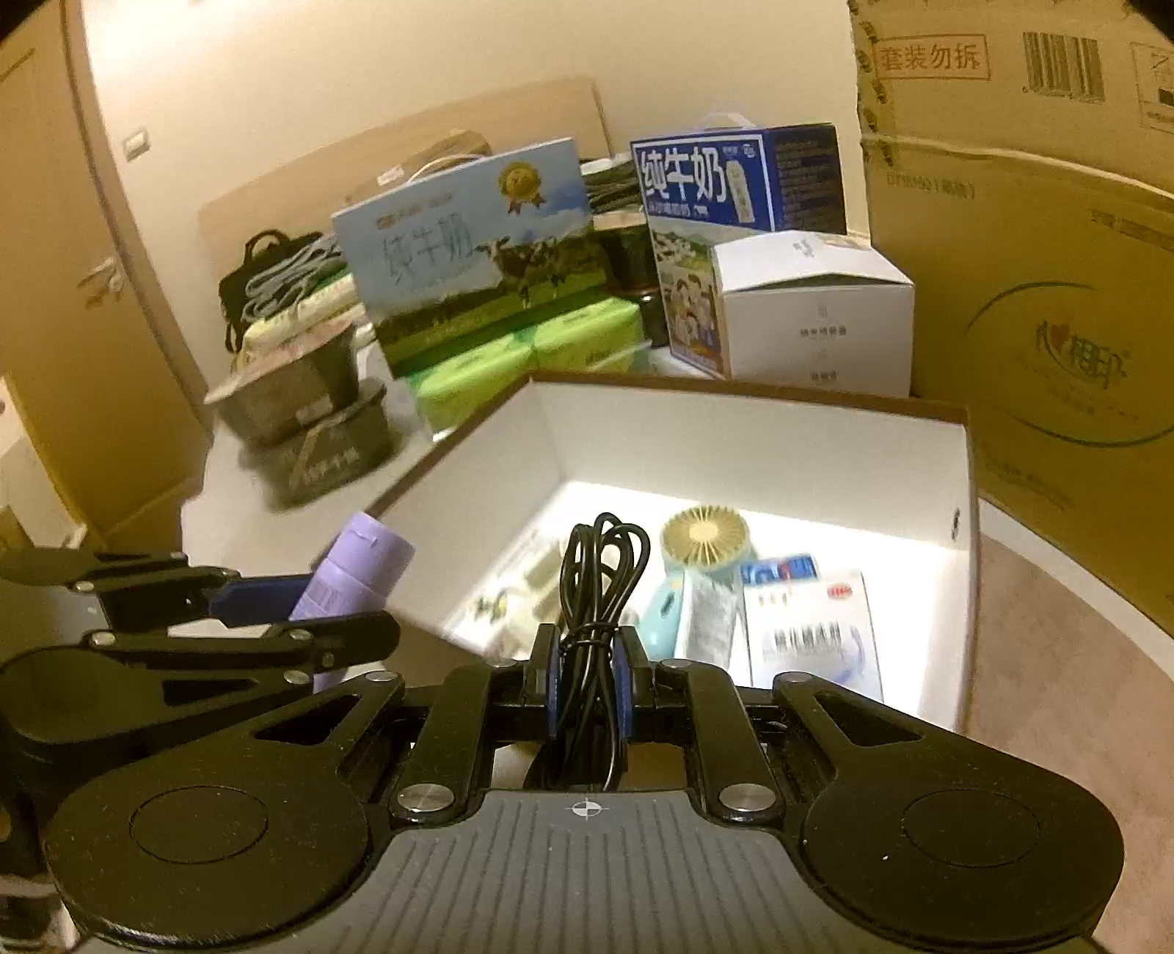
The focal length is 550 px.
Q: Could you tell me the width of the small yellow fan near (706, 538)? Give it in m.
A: Probably around 0.060 meters.
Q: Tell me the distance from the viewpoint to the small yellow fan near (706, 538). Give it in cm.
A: Looks like 36.2 centimeters.
